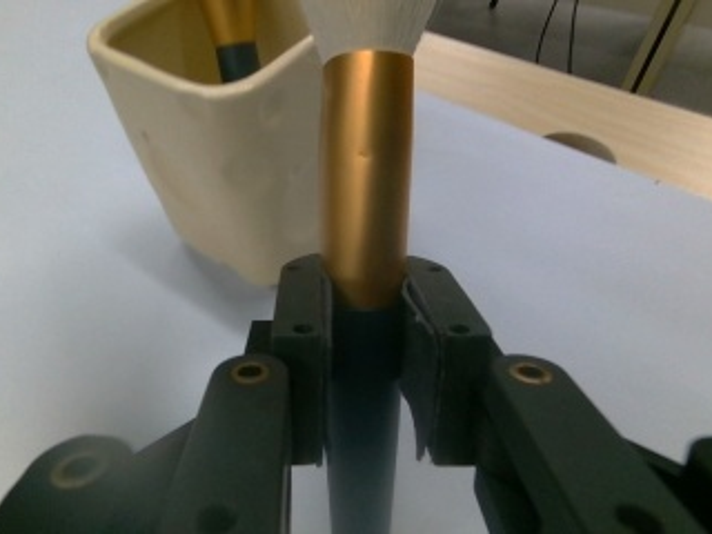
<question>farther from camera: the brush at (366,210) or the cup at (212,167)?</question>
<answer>the cup</answer>
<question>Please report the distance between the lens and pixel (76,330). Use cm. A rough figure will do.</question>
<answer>22 cm</answer>
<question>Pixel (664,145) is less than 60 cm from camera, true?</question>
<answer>yes</answer>
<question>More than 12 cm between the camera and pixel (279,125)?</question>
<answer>yes</answer>
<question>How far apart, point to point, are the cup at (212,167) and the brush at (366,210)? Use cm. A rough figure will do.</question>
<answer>10 cm</answer>
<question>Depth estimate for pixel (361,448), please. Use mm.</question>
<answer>89 mm</answer>
